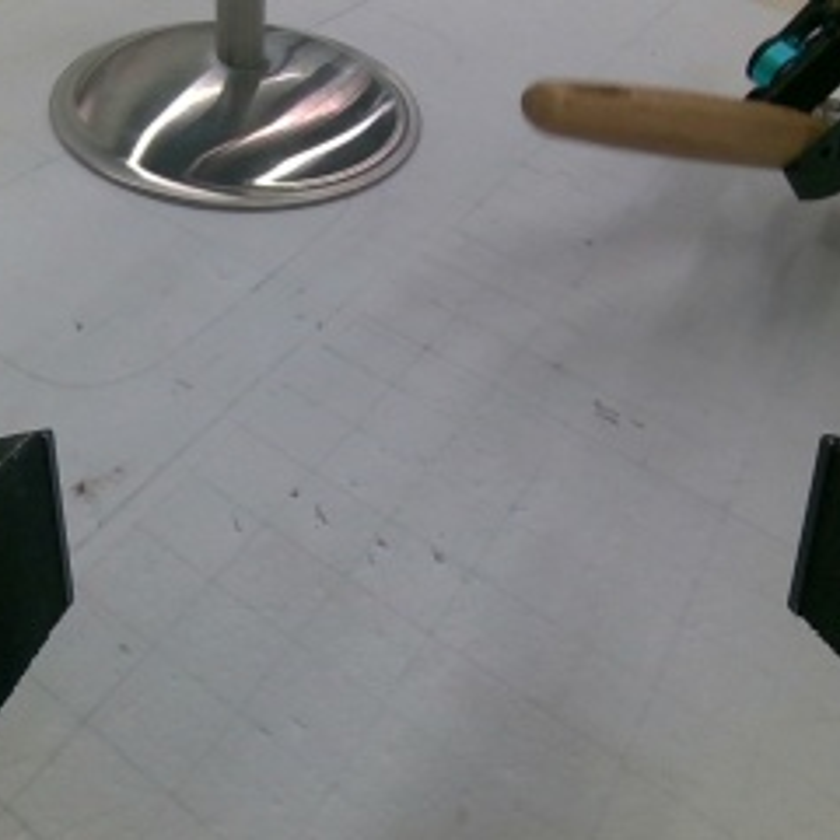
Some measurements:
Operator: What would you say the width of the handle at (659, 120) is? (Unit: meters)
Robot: 0.017 meters
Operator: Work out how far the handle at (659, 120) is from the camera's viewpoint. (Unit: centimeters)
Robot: 22.3 centimeters
